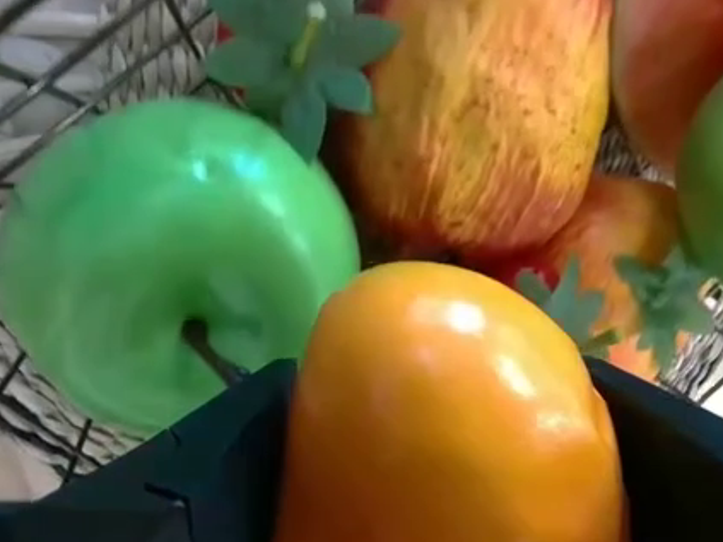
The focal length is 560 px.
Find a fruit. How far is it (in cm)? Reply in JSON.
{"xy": [452, 505], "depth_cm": 6.8}
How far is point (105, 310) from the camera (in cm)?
10.3
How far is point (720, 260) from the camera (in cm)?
14.4
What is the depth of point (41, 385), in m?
0.172
